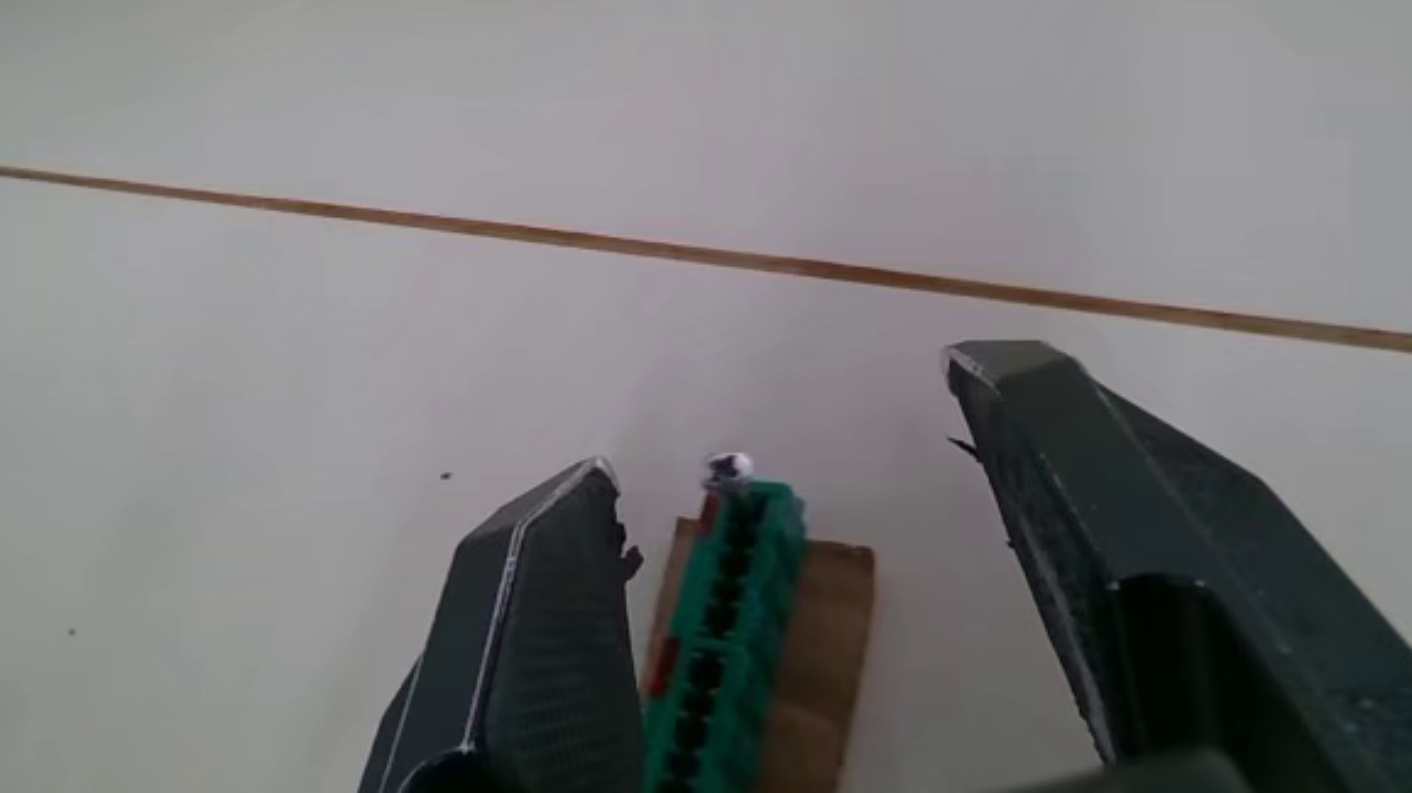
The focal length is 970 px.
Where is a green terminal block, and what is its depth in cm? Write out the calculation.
Pixel: (725, 662)
Edge pixels: (662, 659), (772, 682)
Size in pixels = sqrt((772 - 662)^2 + (682 - 659)^2) = 112 px
Actual size: about 1.3 cm
Depth = focal length * actual size / size in pixels = 970 * 1.3 / 112 = 11.3 cm
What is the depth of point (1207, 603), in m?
0.061
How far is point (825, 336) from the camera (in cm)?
14.6
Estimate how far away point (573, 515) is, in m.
0.103
